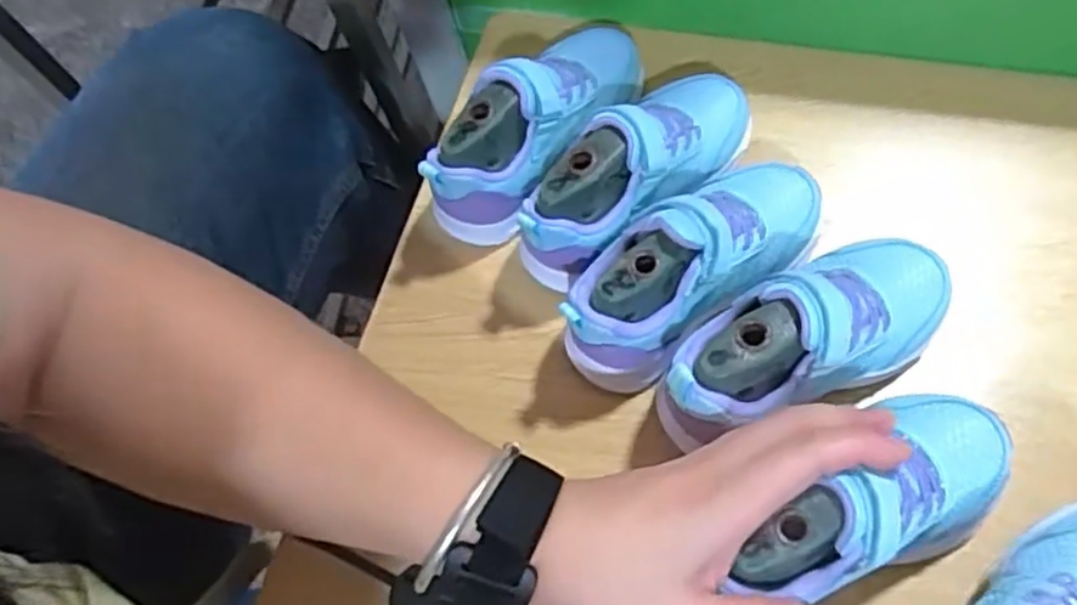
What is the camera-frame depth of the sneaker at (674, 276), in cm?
42.4
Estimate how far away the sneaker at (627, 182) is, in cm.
45.7
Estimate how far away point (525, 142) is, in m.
0.437
